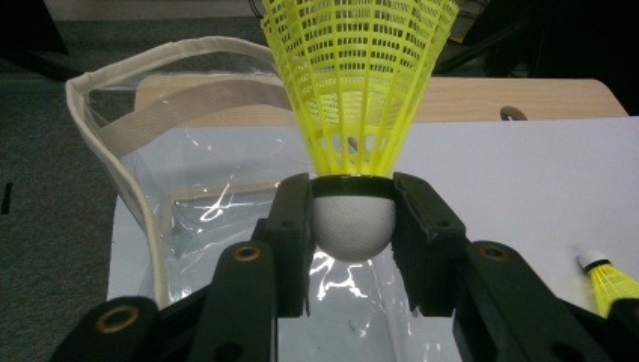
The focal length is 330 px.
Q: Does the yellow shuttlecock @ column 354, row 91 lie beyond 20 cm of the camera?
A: No
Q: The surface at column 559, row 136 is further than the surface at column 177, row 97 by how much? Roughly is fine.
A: 24 cm.
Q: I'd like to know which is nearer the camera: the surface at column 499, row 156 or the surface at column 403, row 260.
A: Looks like the surface at column 403, row 260.
